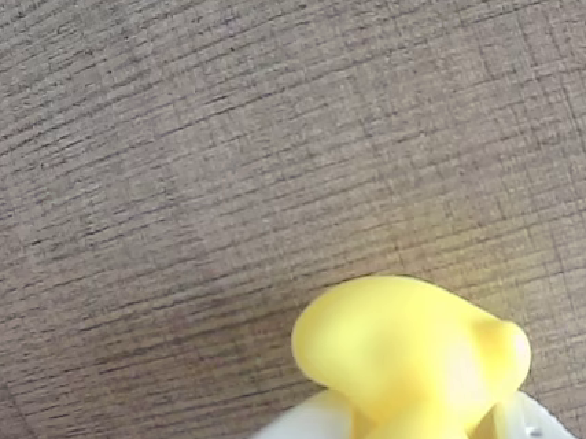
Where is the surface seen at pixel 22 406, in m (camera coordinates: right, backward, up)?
(-0.053, -0.129, -0.035)

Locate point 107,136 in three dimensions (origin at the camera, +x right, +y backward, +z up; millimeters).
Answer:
(-27, -104, 12)

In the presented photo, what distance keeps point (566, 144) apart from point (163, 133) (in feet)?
0.176

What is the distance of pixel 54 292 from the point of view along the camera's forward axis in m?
0.117

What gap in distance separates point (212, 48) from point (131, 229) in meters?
0.030

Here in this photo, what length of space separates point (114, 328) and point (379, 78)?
0.192 feet

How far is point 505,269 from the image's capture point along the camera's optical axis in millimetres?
98

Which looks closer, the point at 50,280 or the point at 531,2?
the point at 531,2

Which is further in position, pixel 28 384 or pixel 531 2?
pixel 28 384

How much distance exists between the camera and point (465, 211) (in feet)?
0.317

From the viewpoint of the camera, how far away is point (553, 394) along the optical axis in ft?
0.341

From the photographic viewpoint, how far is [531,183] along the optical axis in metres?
0.093

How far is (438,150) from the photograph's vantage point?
94 millimetres

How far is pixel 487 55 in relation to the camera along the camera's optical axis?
8.8cm

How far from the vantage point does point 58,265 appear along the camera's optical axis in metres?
0.115

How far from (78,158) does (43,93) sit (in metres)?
0.011
